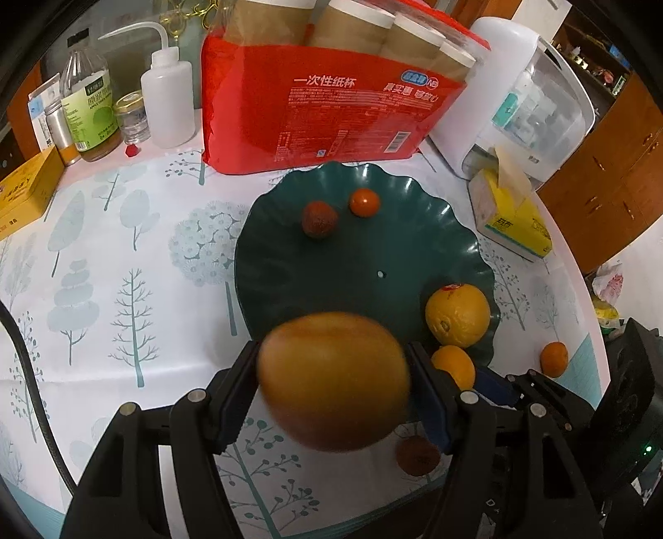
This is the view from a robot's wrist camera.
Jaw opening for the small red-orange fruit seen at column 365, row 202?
3cm
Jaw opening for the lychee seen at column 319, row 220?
3cm
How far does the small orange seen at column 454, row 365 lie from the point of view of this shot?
14cm
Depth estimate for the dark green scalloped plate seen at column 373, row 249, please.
23cm
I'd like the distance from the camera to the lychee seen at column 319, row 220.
20cm
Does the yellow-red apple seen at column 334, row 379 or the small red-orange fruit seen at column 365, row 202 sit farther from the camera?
The small red-orange fruit
